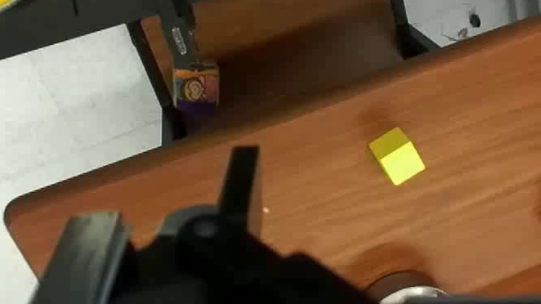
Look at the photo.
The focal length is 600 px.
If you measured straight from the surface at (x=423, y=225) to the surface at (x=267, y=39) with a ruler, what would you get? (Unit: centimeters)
69.0 centimeters
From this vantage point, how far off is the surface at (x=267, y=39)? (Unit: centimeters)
115.9 centimeters
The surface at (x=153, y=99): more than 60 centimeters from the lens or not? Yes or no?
yes
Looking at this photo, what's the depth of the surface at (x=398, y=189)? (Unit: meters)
0.524 meters
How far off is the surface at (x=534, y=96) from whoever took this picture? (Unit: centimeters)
49.9 centimeters
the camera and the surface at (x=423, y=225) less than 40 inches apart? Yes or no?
yes
